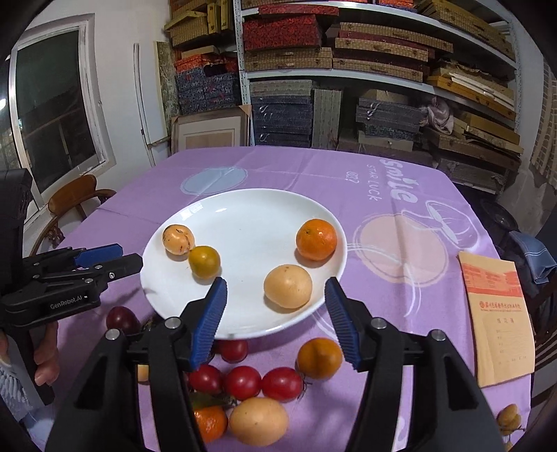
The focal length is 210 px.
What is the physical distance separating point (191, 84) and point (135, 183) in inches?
48.37

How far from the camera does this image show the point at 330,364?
142mm

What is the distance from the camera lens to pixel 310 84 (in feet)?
3.50

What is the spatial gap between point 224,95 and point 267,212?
4.454 feet

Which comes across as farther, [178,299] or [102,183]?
[102,183]

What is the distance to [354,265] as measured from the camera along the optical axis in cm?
26.1

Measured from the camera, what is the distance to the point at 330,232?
0.786 feet

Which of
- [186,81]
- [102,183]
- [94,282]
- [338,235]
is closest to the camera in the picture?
[94,282]

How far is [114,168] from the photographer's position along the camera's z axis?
1.08 meters

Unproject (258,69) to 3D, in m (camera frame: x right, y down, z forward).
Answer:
(-0.102, -0.985, 1.045)

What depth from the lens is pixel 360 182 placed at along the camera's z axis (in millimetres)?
442

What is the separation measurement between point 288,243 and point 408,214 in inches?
9.39

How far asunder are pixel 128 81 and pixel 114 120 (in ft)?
0.97

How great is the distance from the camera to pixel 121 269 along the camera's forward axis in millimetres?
149

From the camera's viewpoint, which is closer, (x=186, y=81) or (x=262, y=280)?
(x=262, y=280)

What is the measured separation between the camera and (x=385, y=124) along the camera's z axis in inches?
40.51

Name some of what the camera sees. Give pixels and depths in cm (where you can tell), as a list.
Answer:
- purple cloth [279,167]: 52.1 cm
- tan envelope [498,323]
- white plate [251,216]: 34.2 cm
- orange fruit [319,358]: 14.5 cm

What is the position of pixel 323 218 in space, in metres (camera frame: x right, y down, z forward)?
(0.067, -0.015, 0.291)
